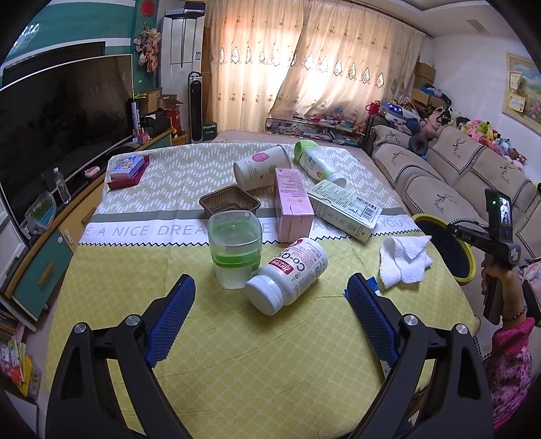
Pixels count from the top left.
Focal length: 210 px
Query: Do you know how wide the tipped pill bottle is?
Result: about 4 centimetres
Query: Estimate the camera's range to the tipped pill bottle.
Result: about 18 centimetres
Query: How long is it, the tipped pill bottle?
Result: about 9 centimetres
